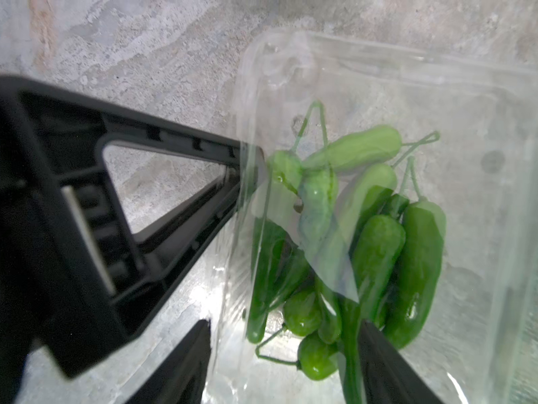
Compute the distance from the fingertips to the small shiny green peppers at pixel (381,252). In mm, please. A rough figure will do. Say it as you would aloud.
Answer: sixty millimetres
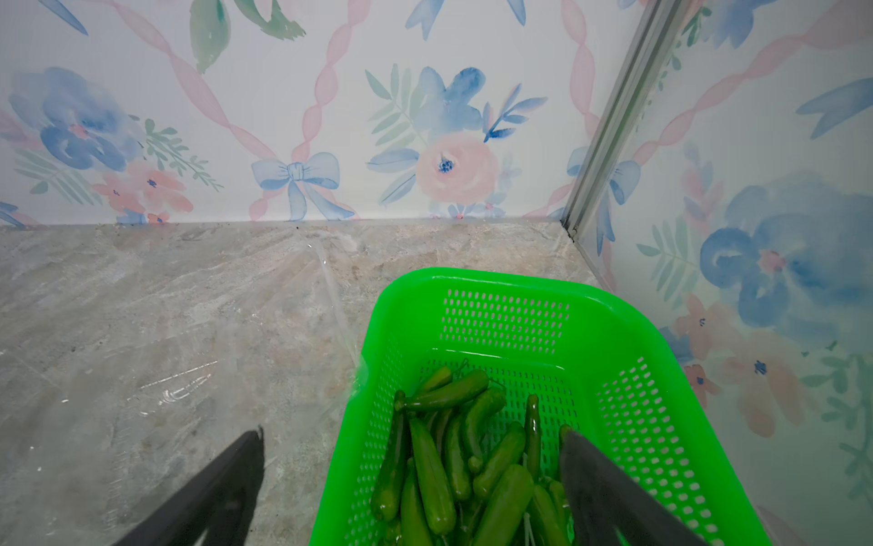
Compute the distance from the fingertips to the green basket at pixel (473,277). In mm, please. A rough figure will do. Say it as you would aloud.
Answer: two hundred forty-eight millimetres
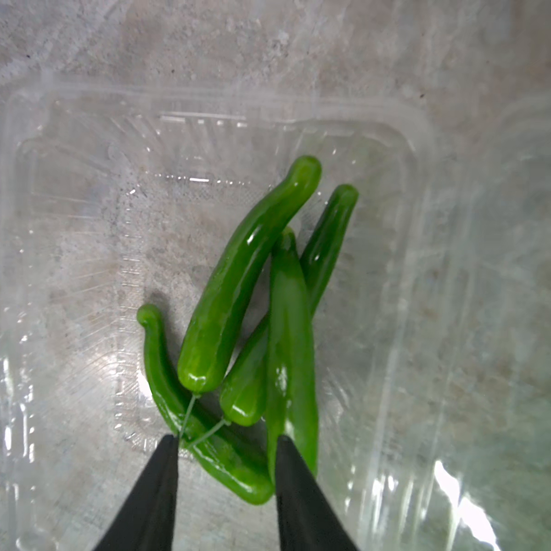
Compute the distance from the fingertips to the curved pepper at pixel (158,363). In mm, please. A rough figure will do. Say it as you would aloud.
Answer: sixty-nine millimetres
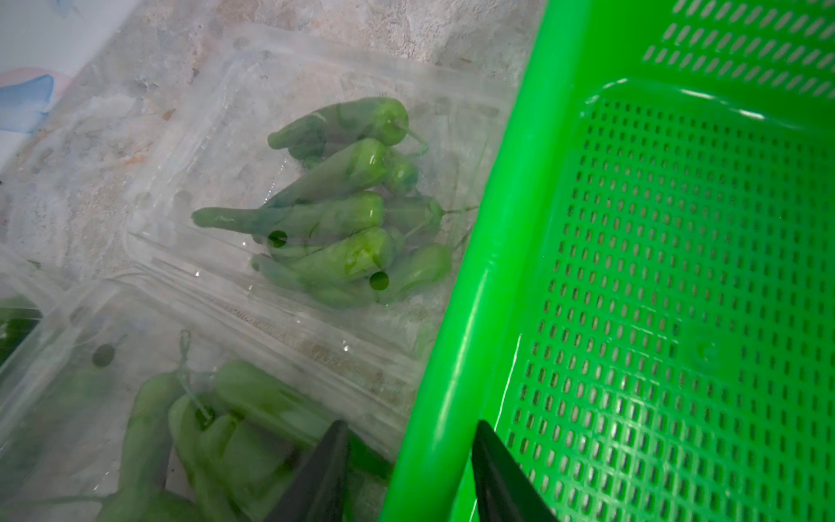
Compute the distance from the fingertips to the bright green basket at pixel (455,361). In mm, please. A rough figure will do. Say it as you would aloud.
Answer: thirty-four millimetres
